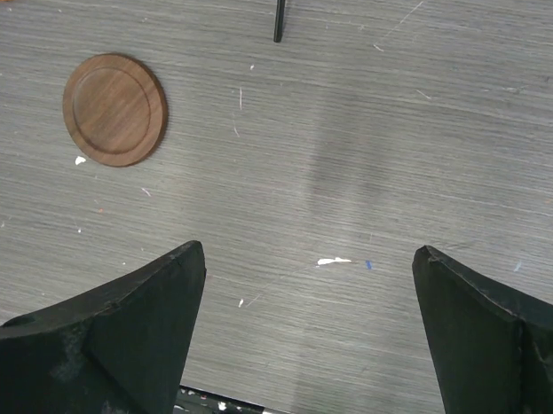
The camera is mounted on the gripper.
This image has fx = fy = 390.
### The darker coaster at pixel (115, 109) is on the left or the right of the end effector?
It's left for the darker coaster at pixel (115, 109).

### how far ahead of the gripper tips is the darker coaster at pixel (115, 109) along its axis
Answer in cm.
The darker coaster at pixel (115, 109) is 17.8 cm ahead.

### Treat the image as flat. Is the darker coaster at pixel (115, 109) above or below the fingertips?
In the image, the darker coaster at pixel (115, 109) is above the fingertips.

